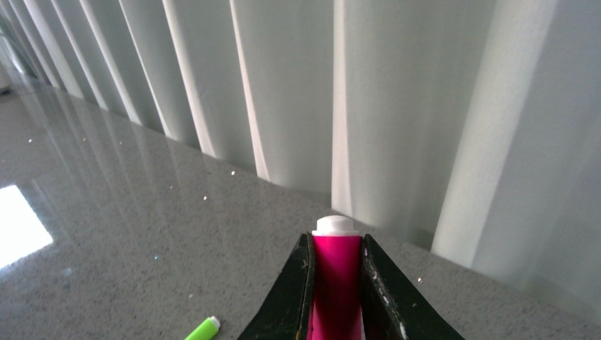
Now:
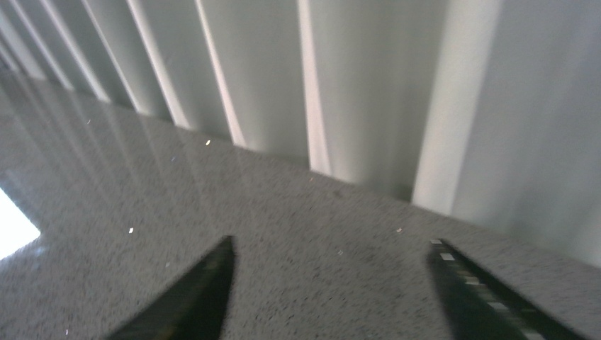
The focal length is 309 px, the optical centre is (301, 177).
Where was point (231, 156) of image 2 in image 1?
[255, 188]
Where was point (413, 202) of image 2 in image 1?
[433, 251]
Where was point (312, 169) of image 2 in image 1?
[333, 208]
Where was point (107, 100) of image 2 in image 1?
[139, 123]
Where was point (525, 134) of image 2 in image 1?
[549, 197]
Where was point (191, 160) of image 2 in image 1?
[216, 189]
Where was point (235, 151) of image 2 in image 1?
[259, 184]
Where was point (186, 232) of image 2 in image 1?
[209, 264]
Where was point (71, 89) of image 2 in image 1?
[105, 109]
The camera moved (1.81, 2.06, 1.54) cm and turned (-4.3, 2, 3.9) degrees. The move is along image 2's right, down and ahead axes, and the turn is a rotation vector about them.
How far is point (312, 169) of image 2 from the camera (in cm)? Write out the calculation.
In image 1: (333, 208)
Lens distortion: small
Corrected for the turn = (333, 208) rotated by (4.3, -2, -3.9) degrees = (323, 183)
Shift in y = 183 - 169 = 14 px
Pixels from centre = 183 - 177 = 6 px
Depth = (focal length * move down - pixels from centre * move ahead) / shift = (309 * 2.06 - 6 * 1.54) / 14 = (636.54 - 9.24) / 14 = 627.3 / 14 = 44.8 cm
